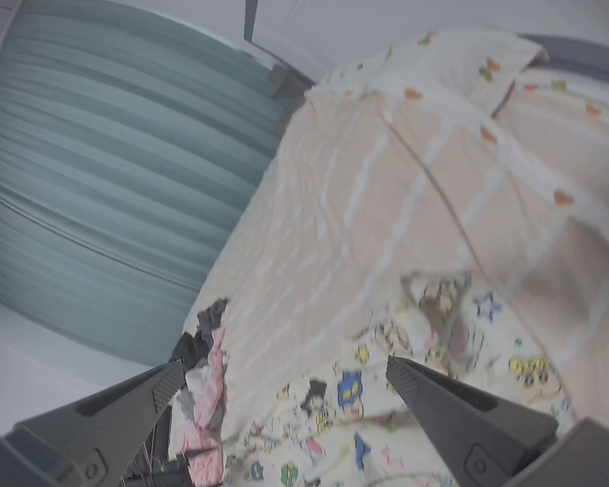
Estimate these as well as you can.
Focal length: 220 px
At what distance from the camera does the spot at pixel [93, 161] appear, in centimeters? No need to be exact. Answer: 100cm
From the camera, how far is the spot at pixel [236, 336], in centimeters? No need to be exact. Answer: 60cm
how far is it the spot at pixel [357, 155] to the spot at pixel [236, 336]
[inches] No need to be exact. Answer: 23in
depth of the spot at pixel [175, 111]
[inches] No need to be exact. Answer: 43in
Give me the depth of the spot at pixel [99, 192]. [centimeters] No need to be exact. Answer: 110cm
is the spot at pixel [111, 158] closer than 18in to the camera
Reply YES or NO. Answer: NO
